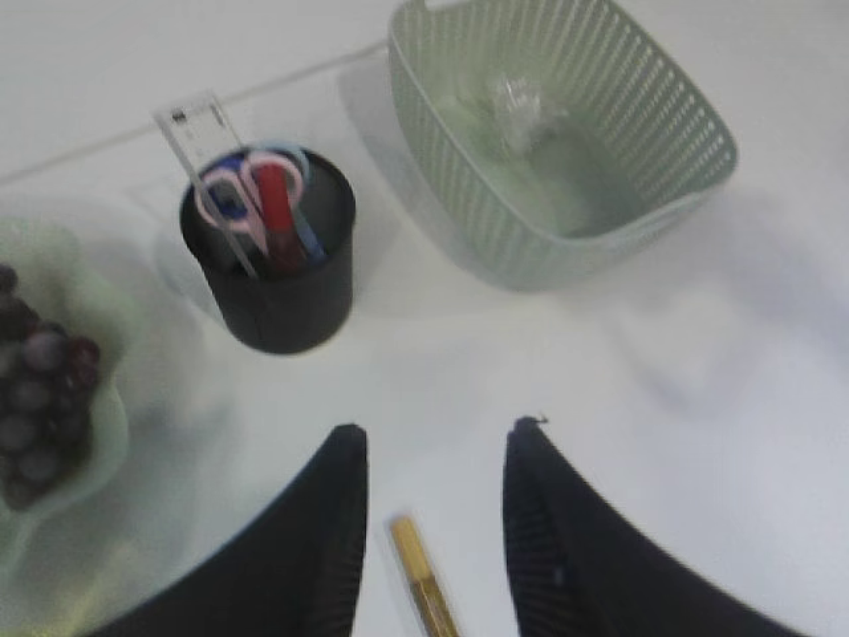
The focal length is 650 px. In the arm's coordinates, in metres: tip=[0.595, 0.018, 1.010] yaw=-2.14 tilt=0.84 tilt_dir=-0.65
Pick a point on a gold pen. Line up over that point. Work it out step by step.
Gold pen: pixel (421, 593)
Spot straight below the gripper: (387, 571)
Error right in the picture ≈ 0.017 m
Error up in the picture ≈ -0.010 m
Picture right, in the arm's axes = (cos(yaw), sin(yaw)) = (cos(-2.14), sin(-2.14)) = (-0.539, -0.842)
Picture up, in the arm's axes = (-sin(yaw), cos(yaw)) = (0.842, -0.539)
Move = error right · picture right + error up · picture up = 0.017 · (-0.539, -0.842) + (-0.010) · (0.842, -0.539) = (-0.018, -0.009) m
New position = tip + move = (0.595, 0.018) + (-0.018, -0.009) = (0.577, 0.009) m
Distance to move = √((-0.018)² + (-0.009)²) = 0.02012 m
Lined up before moving (within 0.02 m)? 0.02012 ≥ 0.02, so no
